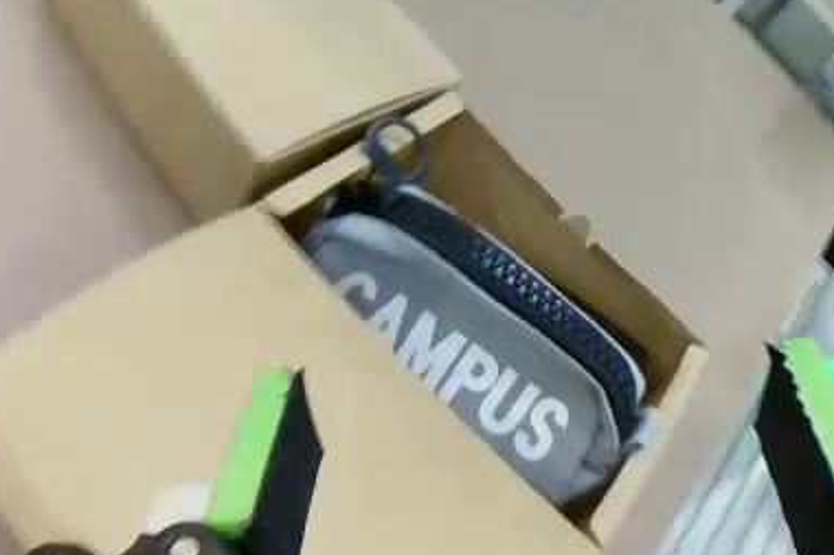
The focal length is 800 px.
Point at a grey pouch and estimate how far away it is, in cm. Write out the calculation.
Location: (466, 314)
Opposite edges: (351, 187), (618, 466)
Apparent size = sqrt((618 - 351)**2 + (466 - 187)**2) = 386 px
Actual size ~ 20.8 cm
Distance = focal length * actual size / apparent size = 800 * 20.8 / 386 = 43.1 cm
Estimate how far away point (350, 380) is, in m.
0.340
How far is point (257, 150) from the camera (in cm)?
39.9
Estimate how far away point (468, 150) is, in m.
0.533
